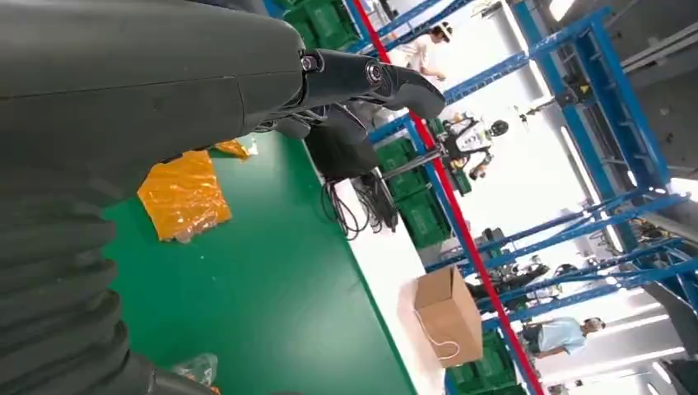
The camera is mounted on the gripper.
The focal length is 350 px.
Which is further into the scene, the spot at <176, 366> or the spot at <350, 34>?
spot at <350, 34>

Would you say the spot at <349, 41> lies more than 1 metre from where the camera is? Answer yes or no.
yes

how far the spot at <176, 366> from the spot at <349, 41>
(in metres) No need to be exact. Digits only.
2.2

